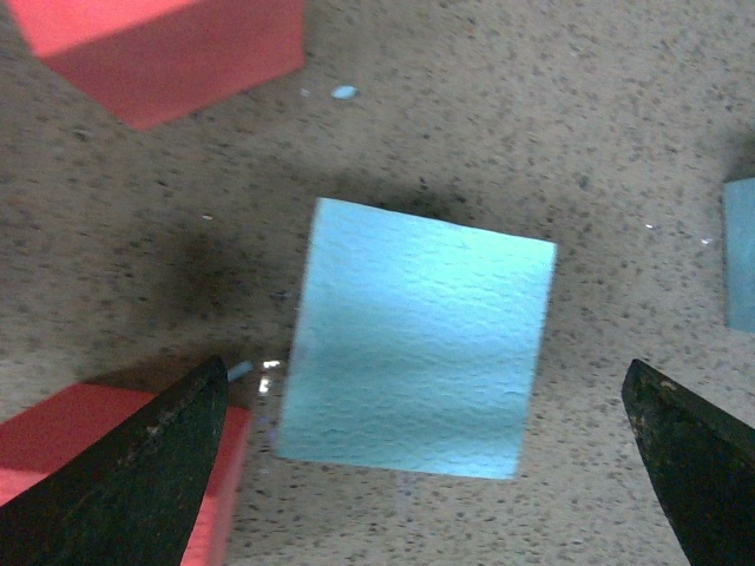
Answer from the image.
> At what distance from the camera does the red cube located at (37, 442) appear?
From the viewpoint of this photo, the red cube located at (37, 442) is 10.8 cm away.
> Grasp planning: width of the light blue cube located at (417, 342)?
Side to side, the width of the light blue cube located at (417, 342) is about 5.7 cm.
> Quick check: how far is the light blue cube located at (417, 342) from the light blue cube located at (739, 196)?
Measured point to point, the light blue cube located at (417, 342) and the light blue cube located at (739, 196) are 15.8 cm apart.
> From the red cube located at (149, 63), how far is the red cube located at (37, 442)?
The direct distance between the red cube located at (149, 63) and the red cube located at (37, 442) works out to 9.5 cm.
